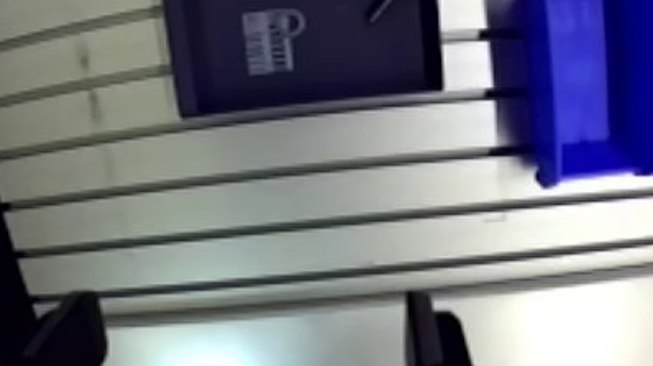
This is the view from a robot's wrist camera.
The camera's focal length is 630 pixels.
depth to pixel x=217, y=291: 57.3 centimeters.
pixel x=38, y=61 depth from viewpoint: 50.8 centimeters.
pixel x=66, y=242 camera depth: 56.1 centimeters.
pixel x=351, y=61 z distance from camera: 49.8 centimeters.
